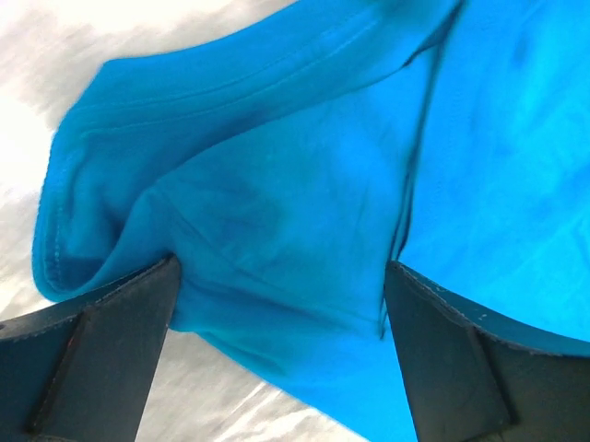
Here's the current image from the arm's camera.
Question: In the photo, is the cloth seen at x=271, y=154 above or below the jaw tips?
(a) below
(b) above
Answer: b

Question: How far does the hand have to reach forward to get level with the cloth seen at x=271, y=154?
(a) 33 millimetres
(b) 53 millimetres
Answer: a

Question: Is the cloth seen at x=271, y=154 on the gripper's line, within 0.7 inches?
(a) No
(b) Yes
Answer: a

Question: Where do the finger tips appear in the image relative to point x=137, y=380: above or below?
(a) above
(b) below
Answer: a

